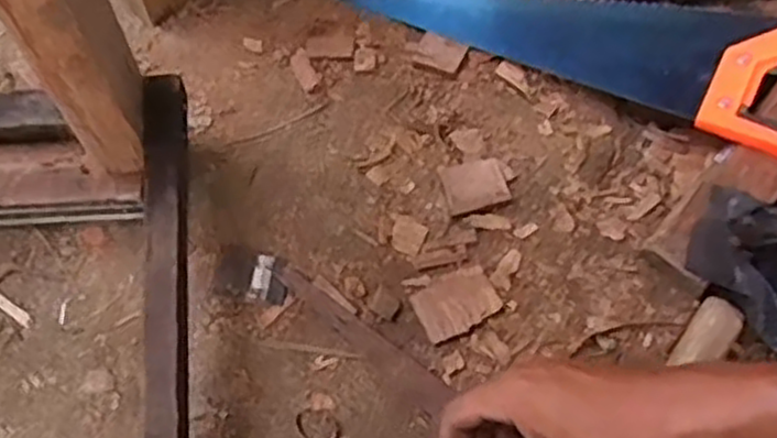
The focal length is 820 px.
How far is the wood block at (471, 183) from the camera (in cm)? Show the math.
Edge pixels: (445, 195), (505, 178)
Real span ≈ 4.7 cm
Apparent span = √((505 - 445)² + (195 - 178)²) = 62 px
Distance from the camera = focal length · real span / apparent span = 820 · 4.7 / 62 = 62.2 cm
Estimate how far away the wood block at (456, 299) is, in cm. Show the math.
Edge pixels: (419, 321), (491, 284)
Real span ≈ 5.8 cm
Apparent span = √((491 - 419)² + (321 - 284)²) = 81 px
Distance from the camera = focal length · real span / apparent span = 820 · 5.8 / 81 = 58.7 cm
